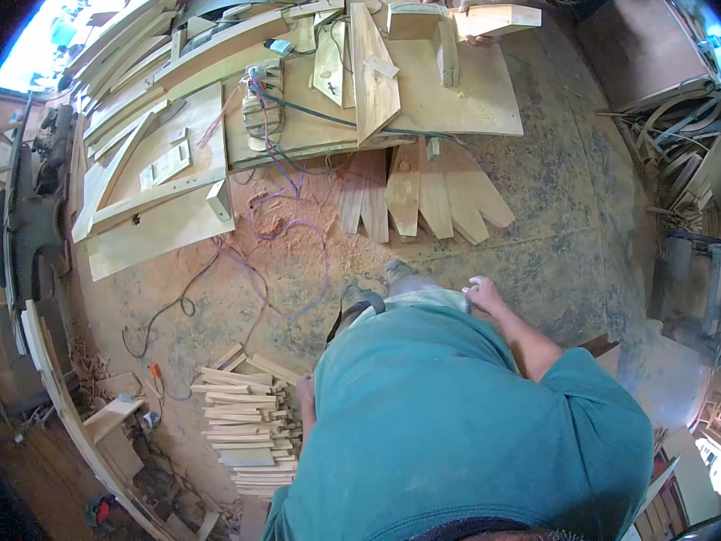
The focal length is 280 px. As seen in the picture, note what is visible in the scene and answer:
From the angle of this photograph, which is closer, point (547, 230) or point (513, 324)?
point (513, 324)

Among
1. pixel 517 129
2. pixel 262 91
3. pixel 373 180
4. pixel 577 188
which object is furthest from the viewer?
pixel 577 188

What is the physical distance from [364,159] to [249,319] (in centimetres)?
103.1

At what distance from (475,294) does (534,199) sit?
41.20 inches

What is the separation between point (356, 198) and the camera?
1.097 metres

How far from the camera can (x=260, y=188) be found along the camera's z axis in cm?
138.5

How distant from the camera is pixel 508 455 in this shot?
0.501 feet

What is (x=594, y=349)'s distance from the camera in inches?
54.37

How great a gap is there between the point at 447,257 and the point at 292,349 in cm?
95.7

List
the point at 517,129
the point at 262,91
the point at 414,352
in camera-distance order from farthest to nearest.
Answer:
1. the point at 517,129
2. the point at 262,91
3. the point at 414,352

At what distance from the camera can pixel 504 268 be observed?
52.69 inches

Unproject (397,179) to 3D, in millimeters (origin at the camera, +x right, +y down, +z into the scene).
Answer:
(122, -304, 887)

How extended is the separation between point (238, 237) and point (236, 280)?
0.789 feet

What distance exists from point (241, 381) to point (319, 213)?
1.045 metres

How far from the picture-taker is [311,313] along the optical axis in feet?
4.692

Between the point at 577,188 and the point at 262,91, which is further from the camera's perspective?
the point at 577,188

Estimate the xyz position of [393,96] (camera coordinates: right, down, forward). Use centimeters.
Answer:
(6.7, -37.6, 51.2)

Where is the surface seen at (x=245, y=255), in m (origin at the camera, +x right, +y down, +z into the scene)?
(-0.628, -0.080, 1.423)

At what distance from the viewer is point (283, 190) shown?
1.387 metres

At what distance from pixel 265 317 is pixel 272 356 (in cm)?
23.1

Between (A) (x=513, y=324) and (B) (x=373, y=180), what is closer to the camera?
(A) (x=513, y=324)

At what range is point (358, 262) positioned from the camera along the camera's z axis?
138.0 centimetres

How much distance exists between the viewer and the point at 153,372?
1.562 m
